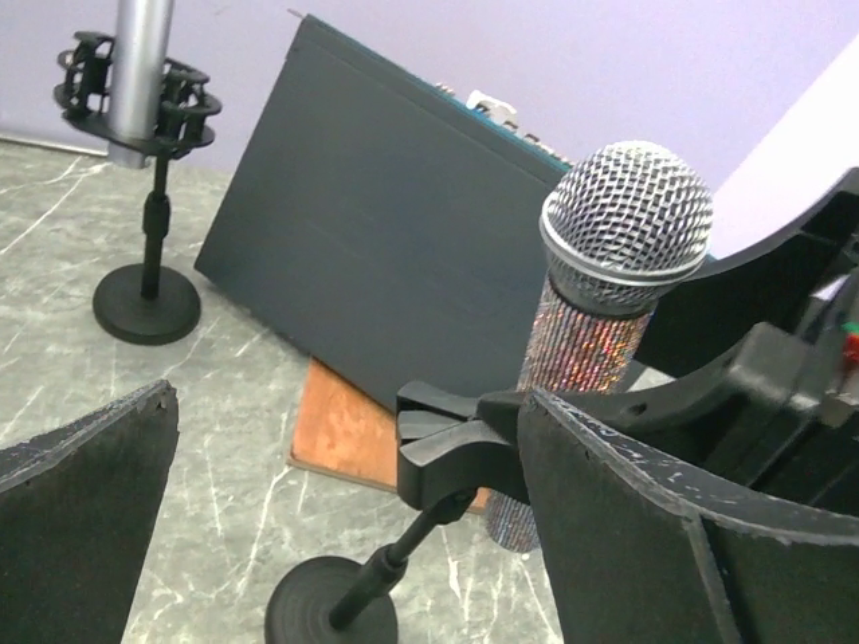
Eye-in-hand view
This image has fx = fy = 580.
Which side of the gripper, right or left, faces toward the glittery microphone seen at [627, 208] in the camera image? right
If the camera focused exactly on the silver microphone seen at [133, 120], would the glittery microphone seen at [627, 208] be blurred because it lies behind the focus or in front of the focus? in front of the focus
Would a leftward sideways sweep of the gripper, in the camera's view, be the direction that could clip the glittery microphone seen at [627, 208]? no
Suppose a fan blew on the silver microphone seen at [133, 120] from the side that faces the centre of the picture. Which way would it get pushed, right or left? left
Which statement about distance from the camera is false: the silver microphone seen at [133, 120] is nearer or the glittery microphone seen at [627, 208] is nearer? the silver microphone is nearer
